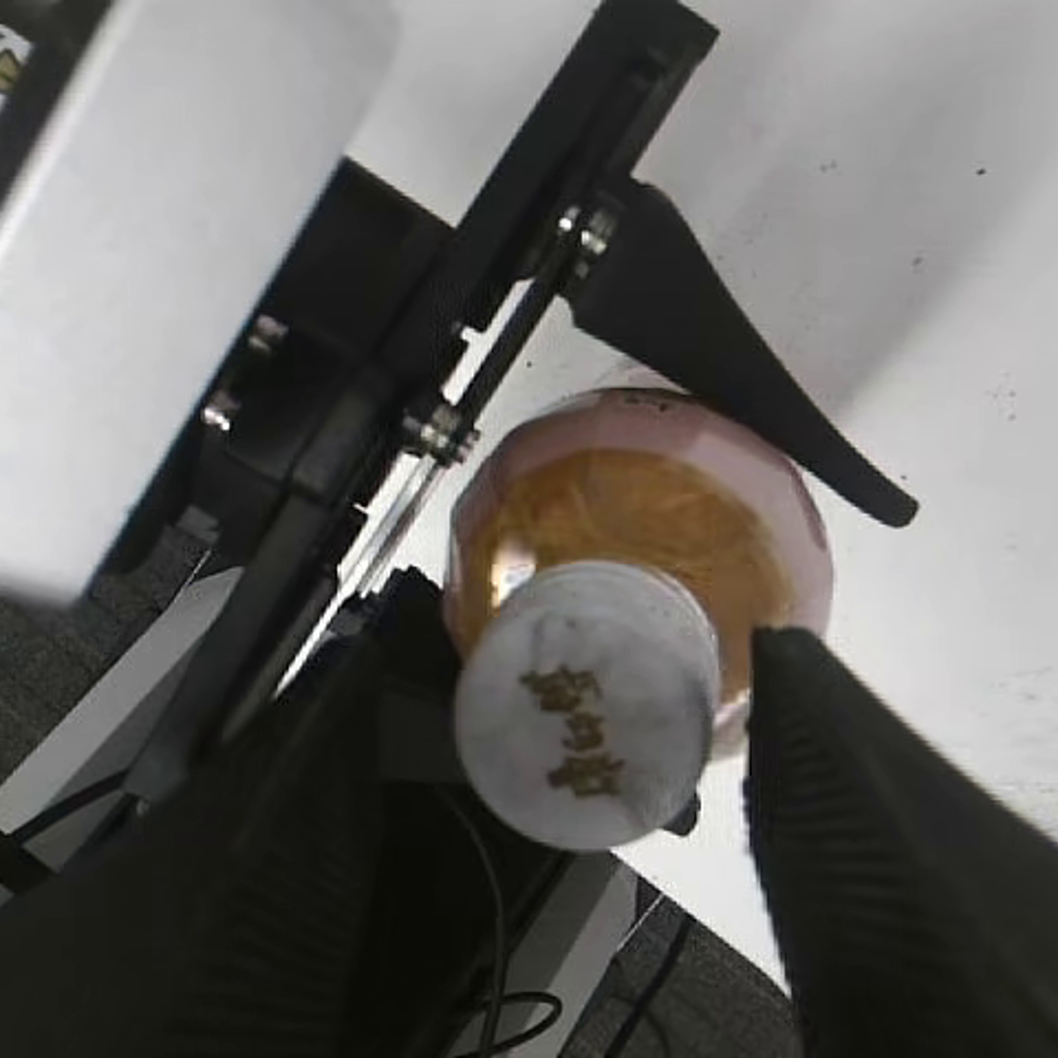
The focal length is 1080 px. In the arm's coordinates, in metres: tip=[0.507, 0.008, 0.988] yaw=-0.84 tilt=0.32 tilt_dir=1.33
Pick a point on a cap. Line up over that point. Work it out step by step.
Cap: pixel (583, 702)
Where the gripper would land: (565, 714)
Offset right in the picture ≈ 0.003 m
Offset up in the picture ≈ 0.002 m
Picture right, in the arm's axes = (cos(yaw), sin(yaw)) = (cos(-0.84), sin(-0.84)) = (0.667, -0.745)
Picture up, in the arm's axes = (-sin(yaw), cos(yaw)) = (0.745, 0.667)
Move = offset right × picture right + offset up × picture up = 0.003 × (0.667, -0.745) + 0.002 × (0.745, 0.667) = (0.003, -0.001) m
Target = tip + move = (0.507, 0.008) + (0.003, -0.001) = (0.510, 0.007) m
Distance to move = √(0.003² + (-0.001)²) = 0.003 m
Lined up before moving (within 0.02 m)? 0.003 < 0.02, so yes
